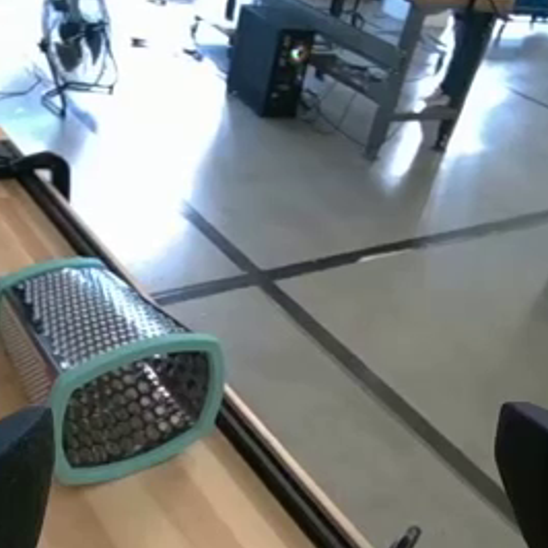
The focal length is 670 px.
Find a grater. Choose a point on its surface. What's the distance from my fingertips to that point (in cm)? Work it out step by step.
Where the fingertips would meet: at (294, 439), depth: about 10.9 cm
Grater: at (134, 413), depth: about 59.6 cm
Ahead = object depth - fingertip depth = 59.6 - 10.9 = 48.7 cm
Right of the fingertips: about -9.4 cm
Down from the fingertips: about 6.0 cm
Straight-line distance = sqrt(ahead^2 + right^2 + down^2) = sqrt(48.7^2 + (-9.4)^2 + 6.0^2) = 50.0 cm
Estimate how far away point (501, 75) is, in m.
5.298
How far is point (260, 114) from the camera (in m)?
3.647
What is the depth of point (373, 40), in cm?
328.4
